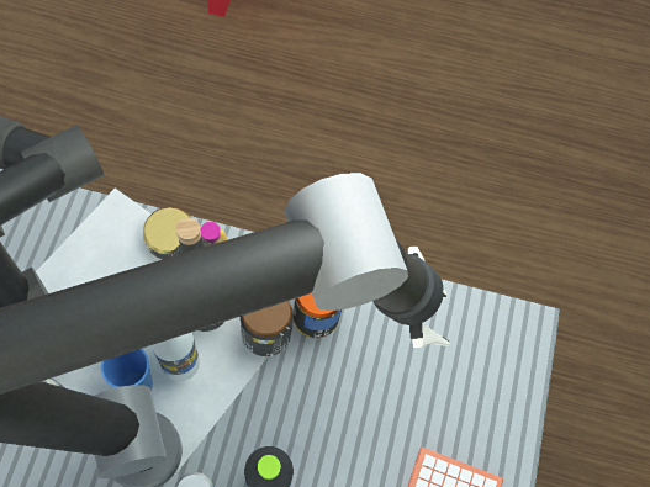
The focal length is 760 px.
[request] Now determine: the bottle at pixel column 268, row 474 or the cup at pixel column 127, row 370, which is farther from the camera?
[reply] the cup
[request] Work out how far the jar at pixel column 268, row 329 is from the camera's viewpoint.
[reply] approximately 1092 mm
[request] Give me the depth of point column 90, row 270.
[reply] approximately 1226 mm
